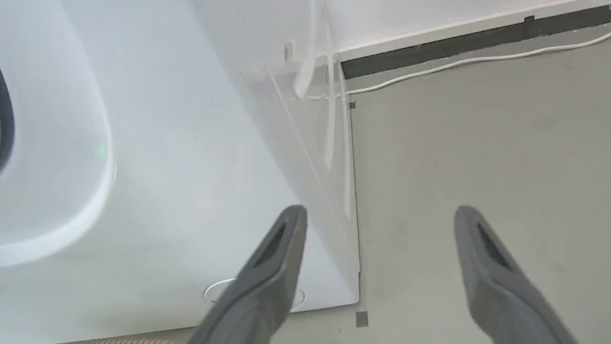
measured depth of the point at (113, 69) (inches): 9.0
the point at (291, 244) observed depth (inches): 3.7
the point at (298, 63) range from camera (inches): 15.3
